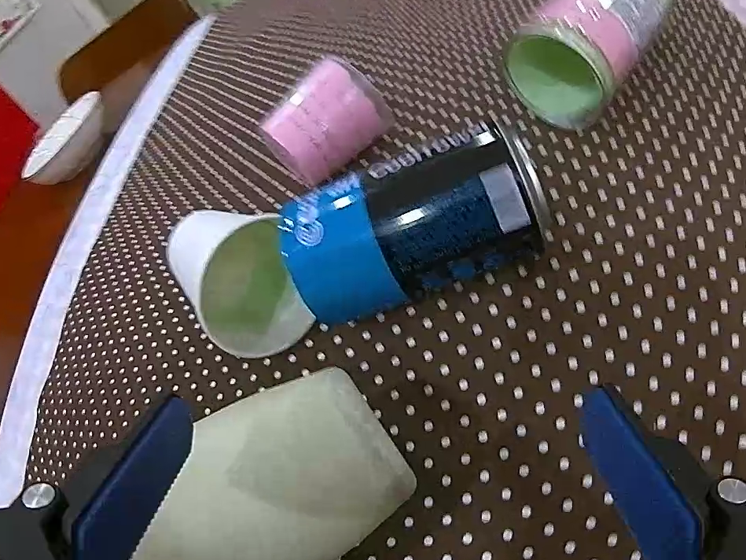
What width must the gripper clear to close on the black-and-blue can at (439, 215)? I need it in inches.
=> 2.4 in
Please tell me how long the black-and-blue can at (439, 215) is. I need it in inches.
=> 4.4 in
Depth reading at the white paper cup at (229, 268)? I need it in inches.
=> 8.9 in
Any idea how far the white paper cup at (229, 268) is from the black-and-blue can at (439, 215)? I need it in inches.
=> 4.1 in
